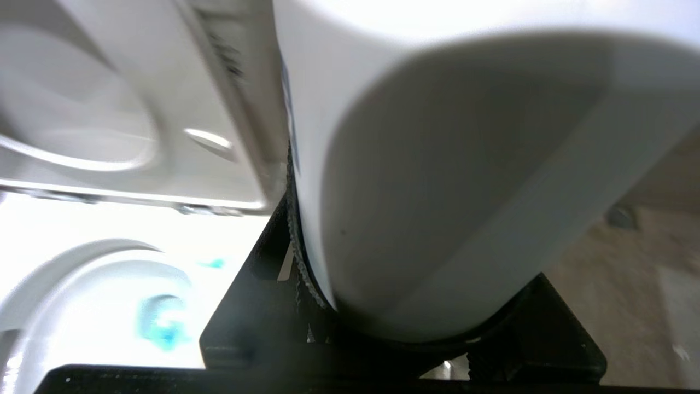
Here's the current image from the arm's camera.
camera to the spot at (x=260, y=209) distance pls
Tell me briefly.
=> About 19.6 inches from the camera.
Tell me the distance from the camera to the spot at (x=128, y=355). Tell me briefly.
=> Roughly 23.7 inches.
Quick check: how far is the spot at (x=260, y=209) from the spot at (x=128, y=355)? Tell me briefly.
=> Close to 14.7 inches.
